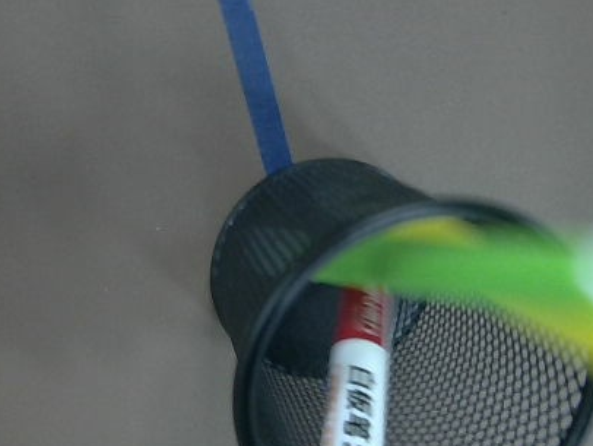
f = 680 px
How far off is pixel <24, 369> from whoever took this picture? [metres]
0.23m
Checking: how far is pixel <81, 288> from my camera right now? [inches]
9in
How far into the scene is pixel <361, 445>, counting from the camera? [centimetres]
16cm
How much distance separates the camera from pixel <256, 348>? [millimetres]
148mm
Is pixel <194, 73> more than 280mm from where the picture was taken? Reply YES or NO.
NO
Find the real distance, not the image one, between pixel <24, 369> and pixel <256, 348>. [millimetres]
122mm
